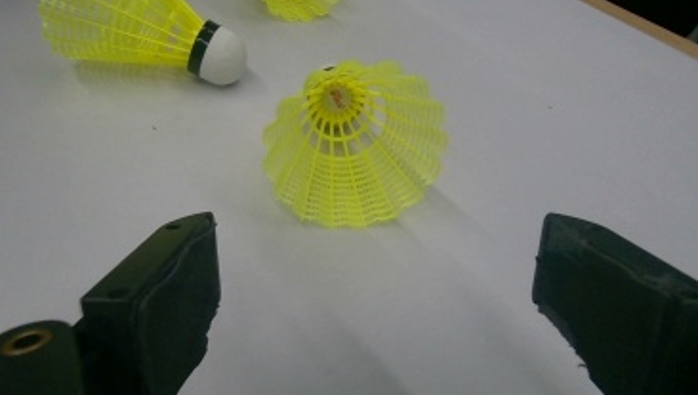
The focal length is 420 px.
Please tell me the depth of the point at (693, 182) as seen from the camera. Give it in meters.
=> Close to 0.223 meters.
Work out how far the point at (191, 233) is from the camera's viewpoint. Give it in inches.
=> Estimated at 3.2 inches.
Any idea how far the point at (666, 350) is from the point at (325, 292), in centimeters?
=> ~9.9 centimeters
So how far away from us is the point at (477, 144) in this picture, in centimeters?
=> It's roughly 21.3 centimeters from the lens.
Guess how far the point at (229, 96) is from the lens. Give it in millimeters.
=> The camera is 206 millimeters from the point at (229, 96).
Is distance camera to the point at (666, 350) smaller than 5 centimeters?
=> no
